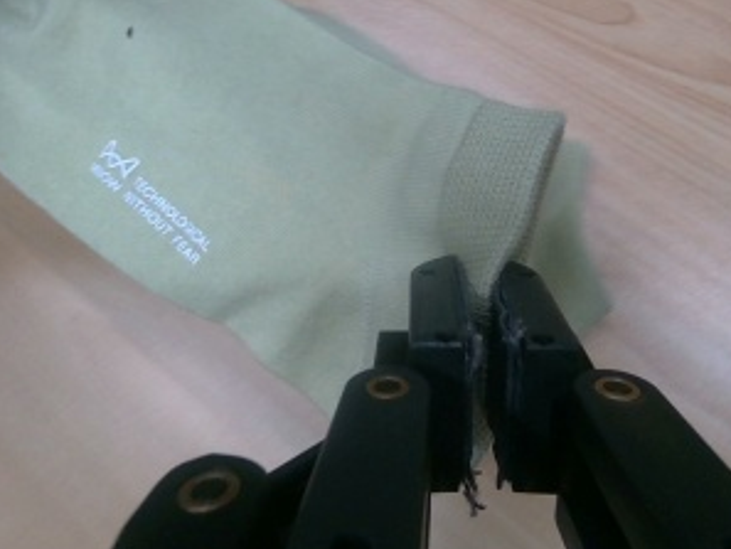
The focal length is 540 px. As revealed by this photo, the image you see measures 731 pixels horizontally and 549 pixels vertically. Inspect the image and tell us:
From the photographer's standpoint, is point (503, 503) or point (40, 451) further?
point (40, 451)

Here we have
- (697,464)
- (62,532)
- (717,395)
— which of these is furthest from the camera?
(62,532)

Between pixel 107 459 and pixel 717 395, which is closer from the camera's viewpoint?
pixel 717 395

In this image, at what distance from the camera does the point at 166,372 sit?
0.197m

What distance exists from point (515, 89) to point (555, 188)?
42 millimetres

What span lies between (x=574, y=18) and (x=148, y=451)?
225 mm

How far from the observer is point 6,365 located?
0.681 ft

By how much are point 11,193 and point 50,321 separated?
5.7 cm

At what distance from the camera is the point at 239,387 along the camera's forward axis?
19.2 cm

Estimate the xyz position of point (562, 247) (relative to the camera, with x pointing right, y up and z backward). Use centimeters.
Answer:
(7.0, 1.0, -18.4)

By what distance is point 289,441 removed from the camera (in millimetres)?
184

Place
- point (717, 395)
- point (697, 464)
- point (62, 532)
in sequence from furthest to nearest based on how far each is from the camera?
point (62, 532) → point (717, 395) → point (697, 464)

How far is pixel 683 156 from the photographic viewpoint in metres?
0.184

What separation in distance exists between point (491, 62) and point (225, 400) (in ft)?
0.523

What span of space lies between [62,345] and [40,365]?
0.010m

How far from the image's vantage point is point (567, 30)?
20.2 cm

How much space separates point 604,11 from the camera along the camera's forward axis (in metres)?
0.201

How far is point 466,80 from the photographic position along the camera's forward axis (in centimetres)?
20.4

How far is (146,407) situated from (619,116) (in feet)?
0.659

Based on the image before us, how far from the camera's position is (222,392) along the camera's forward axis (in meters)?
0.192

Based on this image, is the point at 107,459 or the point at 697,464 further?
the point at 107,459

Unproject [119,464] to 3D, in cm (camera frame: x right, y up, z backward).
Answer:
(-8.4, -6.6, -19.3)

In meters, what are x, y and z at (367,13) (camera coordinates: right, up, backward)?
(0.001, 0.105, -0.216)
